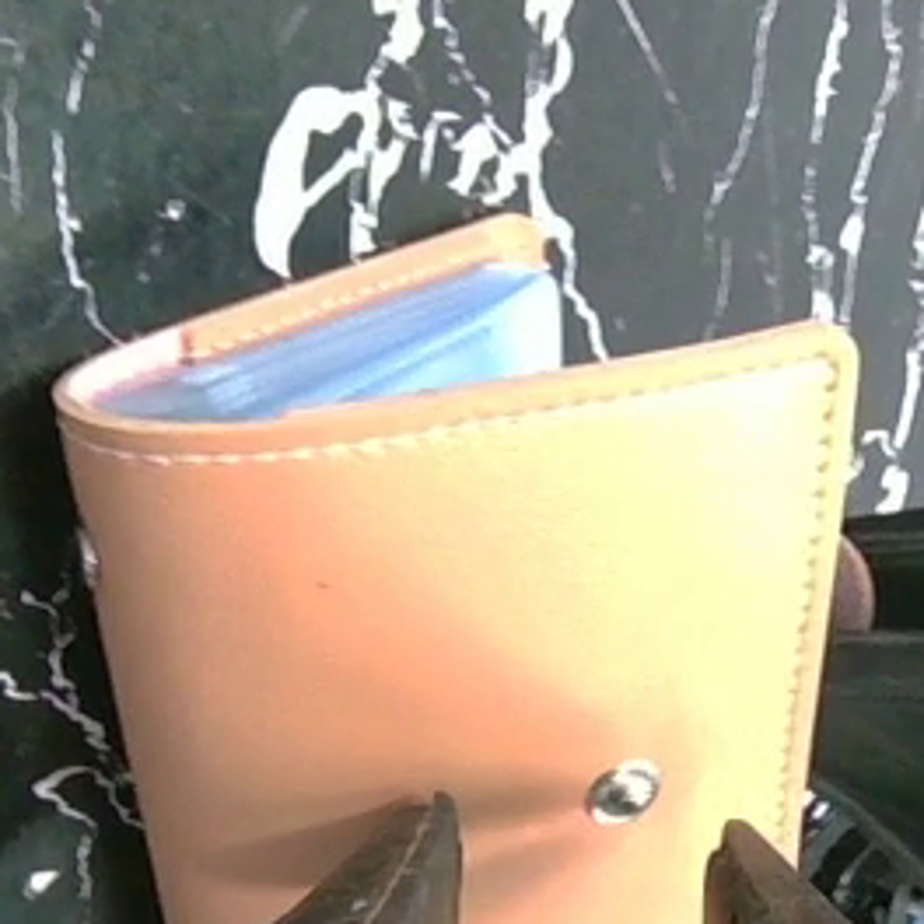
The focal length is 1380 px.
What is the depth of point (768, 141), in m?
0.23
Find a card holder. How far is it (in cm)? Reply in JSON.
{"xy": [526, 593], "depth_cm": 13.6}
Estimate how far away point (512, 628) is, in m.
0.14
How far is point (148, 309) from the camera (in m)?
0.14
